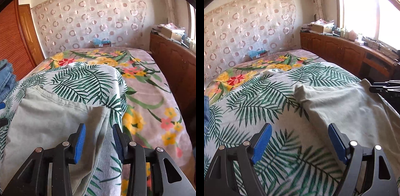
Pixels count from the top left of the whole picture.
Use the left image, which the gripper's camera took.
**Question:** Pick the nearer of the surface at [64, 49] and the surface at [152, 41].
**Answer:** surface at [152, 41]

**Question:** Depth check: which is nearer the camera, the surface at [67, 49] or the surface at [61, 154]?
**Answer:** surface at [61, 154]

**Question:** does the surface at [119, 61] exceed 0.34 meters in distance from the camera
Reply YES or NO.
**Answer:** YES

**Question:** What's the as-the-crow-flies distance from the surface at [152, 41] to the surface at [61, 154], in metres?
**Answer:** 2.02

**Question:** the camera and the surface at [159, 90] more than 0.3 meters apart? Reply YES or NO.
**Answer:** YES

